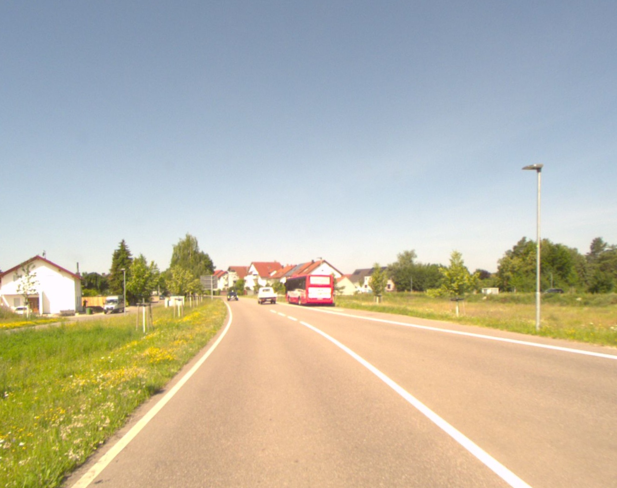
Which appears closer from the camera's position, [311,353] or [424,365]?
[424,365]

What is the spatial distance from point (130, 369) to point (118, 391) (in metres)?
2.86

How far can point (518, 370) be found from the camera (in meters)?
8.12

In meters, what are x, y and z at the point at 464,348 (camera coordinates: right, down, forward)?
(4.02, 2.75, 10.91)

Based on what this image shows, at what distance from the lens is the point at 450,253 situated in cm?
2452

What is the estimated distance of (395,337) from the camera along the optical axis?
13.7m

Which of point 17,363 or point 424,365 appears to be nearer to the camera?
point 424,365

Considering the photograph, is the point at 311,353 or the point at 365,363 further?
the point at 311,353

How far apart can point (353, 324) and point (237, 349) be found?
7837mm

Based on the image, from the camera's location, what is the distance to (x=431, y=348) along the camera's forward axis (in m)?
11.2

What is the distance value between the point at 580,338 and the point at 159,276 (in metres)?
17.4

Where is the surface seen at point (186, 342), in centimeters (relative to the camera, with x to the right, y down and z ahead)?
(-402, 322, 1327)

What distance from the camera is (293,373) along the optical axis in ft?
27.3

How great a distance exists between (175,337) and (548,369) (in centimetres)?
1258

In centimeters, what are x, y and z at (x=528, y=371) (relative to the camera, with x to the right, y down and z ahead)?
(418, 244, 801)

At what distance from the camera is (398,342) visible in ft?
41.0

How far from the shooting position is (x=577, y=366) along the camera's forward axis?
26.9 feet

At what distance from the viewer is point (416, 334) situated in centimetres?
1424

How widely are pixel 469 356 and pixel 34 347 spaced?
52.5 feet

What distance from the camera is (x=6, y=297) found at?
54917mm

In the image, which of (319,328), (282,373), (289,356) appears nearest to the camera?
(282,373)

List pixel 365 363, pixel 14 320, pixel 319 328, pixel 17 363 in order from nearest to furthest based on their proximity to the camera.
1. pixel 365 363
2. pixel 17 363
3. pixel 319 328
4. pixel 14 320

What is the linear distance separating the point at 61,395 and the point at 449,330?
41.0 ft
